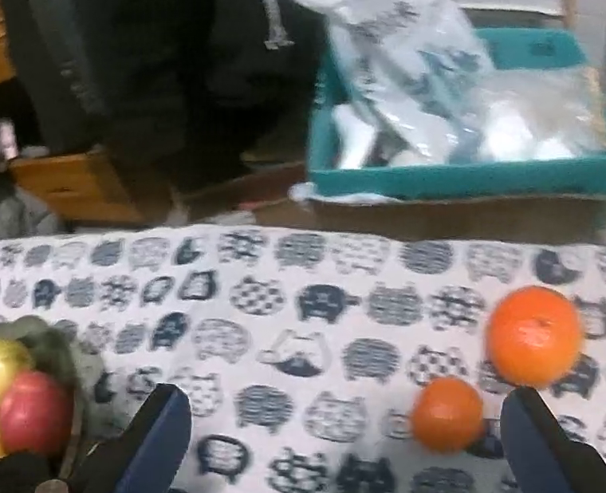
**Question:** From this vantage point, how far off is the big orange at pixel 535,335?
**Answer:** ~27.3cm

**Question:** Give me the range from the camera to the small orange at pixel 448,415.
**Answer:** ~27.3cm

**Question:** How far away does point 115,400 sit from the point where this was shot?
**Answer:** ~35.7cm

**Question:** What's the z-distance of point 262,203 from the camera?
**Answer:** ~83.9cm

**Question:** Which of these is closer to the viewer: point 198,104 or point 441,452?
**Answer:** point 441,452

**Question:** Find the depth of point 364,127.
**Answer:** ~57.7cm

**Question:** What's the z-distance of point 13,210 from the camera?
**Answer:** ~95.2cm

